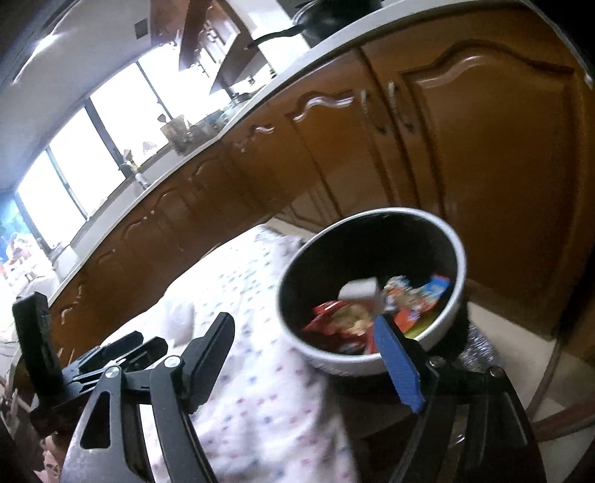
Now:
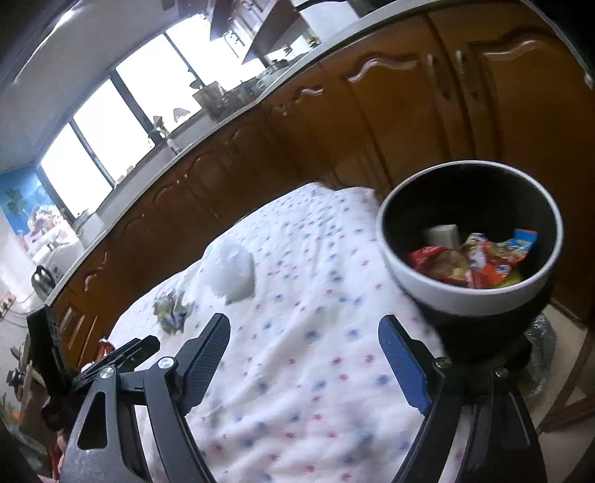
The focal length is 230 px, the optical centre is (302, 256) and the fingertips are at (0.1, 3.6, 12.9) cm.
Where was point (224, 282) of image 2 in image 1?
[170, 330]
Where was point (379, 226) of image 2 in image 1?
[277, 294]
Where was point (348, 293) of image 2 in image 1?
[253, 345]
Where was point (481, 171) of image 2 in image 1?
[392, 219]
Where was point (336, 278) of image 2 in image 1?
[247, 331]
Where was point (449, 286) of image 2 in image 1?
[330, 355]
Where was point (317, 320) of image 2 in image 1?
[230, 366]
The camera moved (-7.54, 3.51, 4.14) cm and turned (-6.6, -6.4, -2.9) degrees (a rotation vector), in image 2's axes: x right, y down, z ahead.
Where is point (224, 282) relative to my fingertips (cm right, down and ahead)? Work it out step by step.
Match in image 1: (170, 330)
Lens distortion: too large to triangulate
Depth by eye ≈ 30.0 cm
Right of the camera ≈ -10.6 cm
Down from the camera ≈ 3.7 cm
Offset = (right, down, depth) - fingertips = (-10.6, 3.7, 30.0) - (0.1, 3.6, 12.9) = (-10.7, 0.1, 17.1) cm
If I closed now, would that point be between the fingertips? no
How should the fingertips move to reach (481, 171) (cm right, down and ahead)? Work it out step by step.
Match in image 1: (392, 219)
Lens distortion: too large to triangulate
Depth by eye ≈ 20.3 cm
Right of the camera ≈ 22.0 cm
Down from the camera ≈ -10.4 cm
Offset = (right, down, depth) - fingertips = (22.0, -10.4, 20.3) - (0.1, 3.6, 12.9) = (21.9, -14.0, 7.4) cm
If I closed now, would that point be between the fingertips? no
